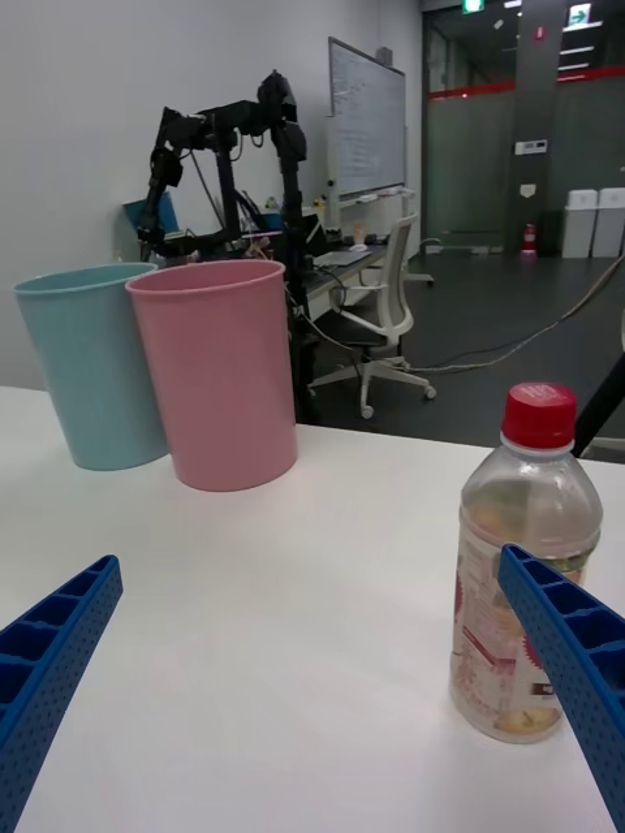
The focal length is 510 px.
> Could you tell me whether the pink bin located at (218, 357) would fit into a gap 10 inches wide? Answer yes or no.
yes
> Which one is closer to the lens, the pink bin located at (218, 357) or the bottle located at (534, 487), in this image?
the bottle
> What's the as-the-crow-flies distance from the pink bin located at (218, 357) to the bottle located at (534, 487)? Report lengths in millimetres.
332 millimetres
